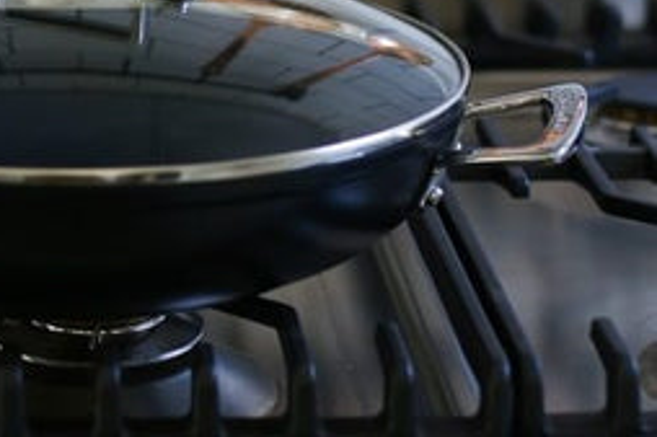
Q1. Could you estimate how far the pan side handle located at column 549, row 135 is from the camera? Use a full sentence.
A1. Measured from the camera, the pan side handle located at column 549, row 135 is 108.6 cm away.

